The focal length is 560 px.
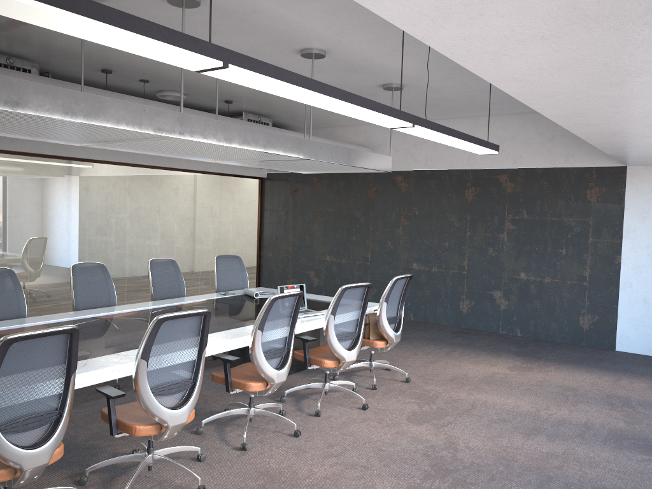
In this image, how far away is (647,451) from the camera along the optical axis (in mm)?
4398

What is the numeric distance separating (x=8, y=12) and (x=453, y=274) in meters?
7.94

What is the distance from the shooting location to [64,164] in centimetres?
808

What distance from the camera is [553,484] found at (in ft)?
12.4

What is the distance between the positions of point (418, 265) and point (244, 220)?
3653 millimetres

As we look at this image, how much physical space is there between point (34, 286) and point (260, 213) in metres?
4.71

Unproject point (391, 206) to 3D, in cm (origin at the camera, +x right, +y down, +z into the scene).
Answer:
(114, -66, 979)

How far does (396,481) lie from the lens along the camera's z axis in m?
3.75

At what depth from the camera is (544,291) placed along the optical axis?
329 inches

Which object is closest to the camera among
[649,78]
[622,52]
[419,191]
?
[622,52]

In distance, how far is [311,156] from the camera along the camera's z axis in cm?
563

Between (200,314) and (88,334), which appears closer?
(200,314)

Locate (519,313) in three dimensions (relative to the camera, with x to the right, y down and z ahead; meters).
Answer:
(2.94, 1.05, 8.57)

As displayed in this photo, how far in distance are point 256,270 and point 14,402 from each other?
8.72 m

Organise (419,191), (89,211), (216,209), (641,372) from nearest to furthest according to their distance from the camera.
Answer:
(641,372) → (89,211) → (419,191) → (216,209)

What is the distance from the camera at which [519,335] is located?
859 cm

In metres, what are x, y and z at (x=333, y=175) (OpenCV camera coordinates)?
(0.14, -1.28, 10.48)

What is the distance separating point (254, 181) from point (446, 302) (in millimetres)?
4571

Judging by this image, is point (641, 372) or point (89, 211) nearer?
point (641, 372)

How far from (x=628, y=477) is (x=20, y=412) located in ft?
12.7

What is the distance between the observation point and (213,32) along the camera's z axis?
5061mm

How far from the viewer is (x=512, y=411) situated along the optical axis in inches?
205

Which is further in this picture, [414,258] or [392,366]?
[414,258]
